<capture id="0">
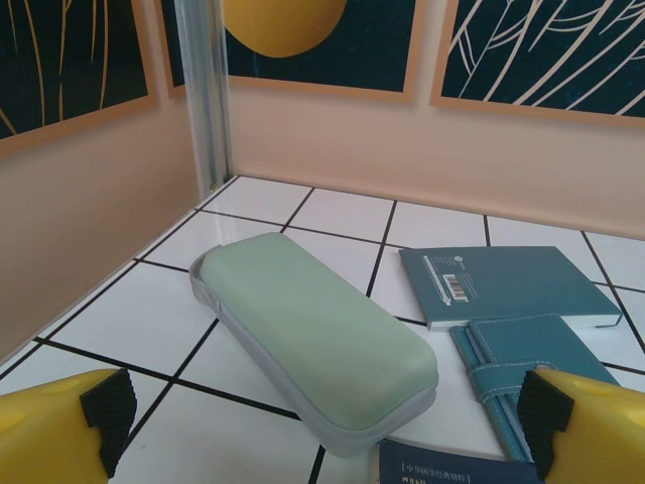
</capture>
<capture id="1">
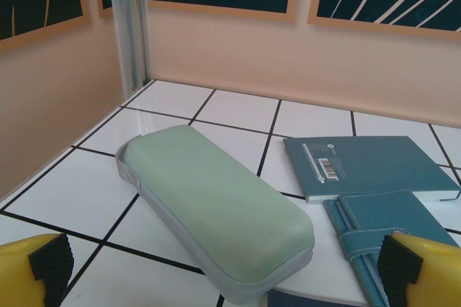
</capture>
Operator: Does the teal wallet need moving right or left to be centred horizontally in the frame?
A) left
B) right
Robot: A
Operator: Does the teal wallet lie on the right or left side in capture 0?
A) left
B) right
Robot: B
